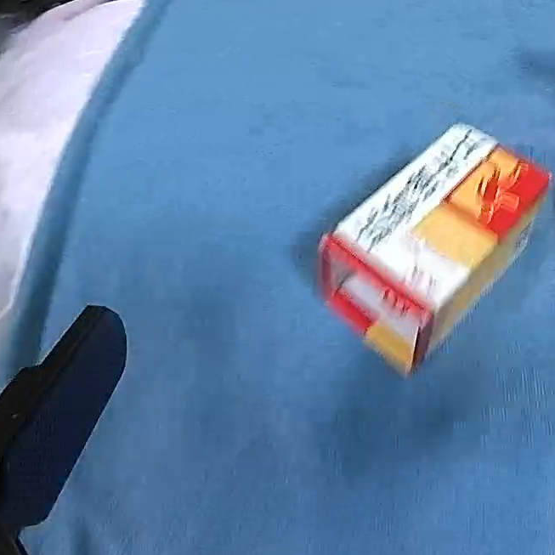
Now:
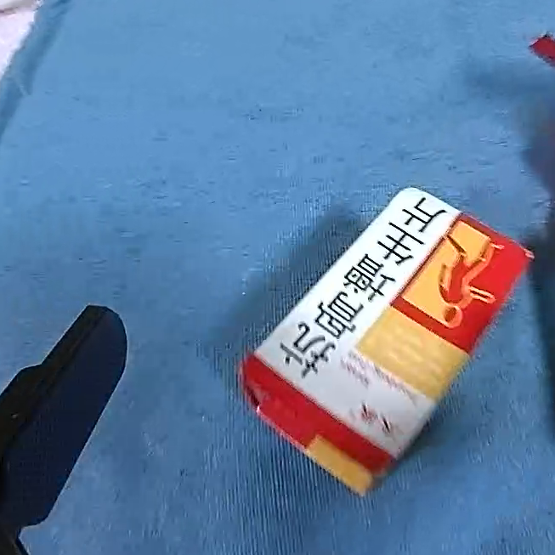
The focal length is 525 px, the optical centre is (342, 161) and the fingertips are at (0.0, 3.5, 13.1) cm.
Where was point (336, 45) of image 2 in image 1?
[408, 32]
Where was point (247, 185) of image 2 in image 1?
[329, 133]
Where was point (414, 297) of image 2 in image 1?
[458, 198]
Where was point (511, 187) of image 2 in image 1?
[550, 148]
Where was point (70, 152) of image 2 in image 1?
[180, 109]
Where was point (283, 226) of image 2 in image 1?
[359, 162]
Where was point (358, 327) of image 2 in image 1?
[415, 215]
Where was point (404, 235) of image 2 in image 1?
[454, 154]
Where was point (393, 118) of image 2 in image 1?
[454, 89]
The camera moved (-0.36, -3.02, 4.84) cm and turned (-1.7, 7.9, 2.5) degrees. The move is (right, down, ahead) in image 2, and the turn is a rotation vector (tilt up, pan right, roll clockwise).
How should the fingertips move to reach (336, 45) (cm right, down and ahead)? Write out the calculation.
Match in image 1: (408, 32)
Lens distortion: small
Corrected for the turn = (408, 32) rotated by (1.7, -7.9, -2.5) degrees = (329, 15)
Disparity in y = 15 − 45 = -30 px
Pixels from centre = 15 − 161 = -146 px
Depth = (focal length × move down − pixels from centre × move ahead) / disparity = (525 × (-3.02) − (-146) × 4.84) / (-30) = (-1585.5 − (-706.64)) / (-30) = -878.86 / (-30) = 29.3 cm
Right of the camera = (x − centre x) × depth / focal length = (336 − 342) × 29.3 / 525 = -0.3 cm
Down from the camera = (y − centre y) × depth / focal length = (45 − 161) × 29.3 / 525 = -6.5 cm
Offset = (right, down, depth) − fingertips = (-0.3, -6.5, 29.3) − (0.0, 3.5, 13.1) = (-0.3, -10.0, 16.2) cm
Between the fingers? no
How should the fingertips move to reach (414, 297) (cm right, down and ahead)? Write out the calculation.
Match in image 1: (458, 198)
Lens distortion: small
Corrected for the turn = (458, 198) rotated by (1.7, -7.9, -2.5) degrees = (385, 178)
Disparity in y = 178 − 297 = -119 px
Pixels from centre = 178 − 161 = 17 px
Depth = (focal length × move down − pixels from centre × move ahead) / disparity = (525 × (-3.02) − 17 × 4.84) / (-119) = (-1585.5 − 82.28) / (-119) = -1667.78 / (-119) = 14.0 cm
Right of the camera ≈ 2.0 cm
Down from the camera ≈ 3.8 cm
Offset = (right, down, depth) − fingertips = (2.0, 3.8, 14.0) − (0.0, 3.5, 13.1) = (2.0, 0.3, 0.9) cm
Between the fingers? maybe
